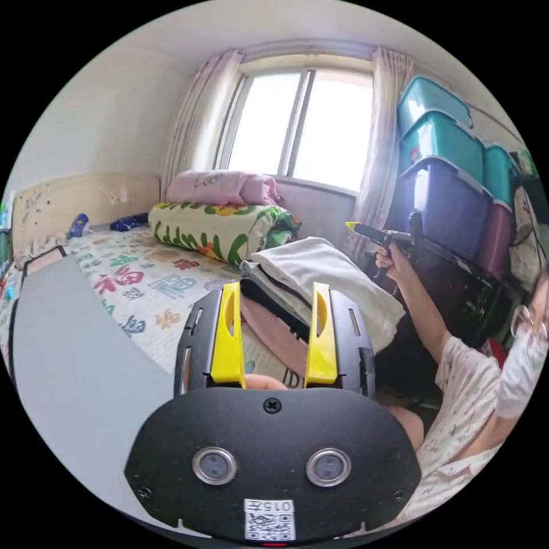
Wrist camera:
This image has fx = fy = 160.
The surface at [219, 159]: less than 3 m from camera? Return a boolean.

true

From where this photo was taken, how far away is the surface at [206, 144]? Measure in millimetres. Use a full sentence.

Relative to the camera, the surface at [206, 144] sits at a depth of 1406 mm.

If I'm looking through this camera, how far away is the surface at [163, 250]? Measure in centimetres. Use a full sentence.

The surface at [163, 250] appears at a camera distance of 94.5 cm.

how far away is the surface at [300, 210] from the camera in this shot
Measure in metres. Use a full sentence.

Looking through the camera, the surface at [300, 210] is about 1.327 m away.

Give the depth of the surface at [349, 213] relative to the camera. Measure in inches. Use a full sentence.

Seen from the camera, the surface at [349, 213] lies at a depth of 46.1 in.

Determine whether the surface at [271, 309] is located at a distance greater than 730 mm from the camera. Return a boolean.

false

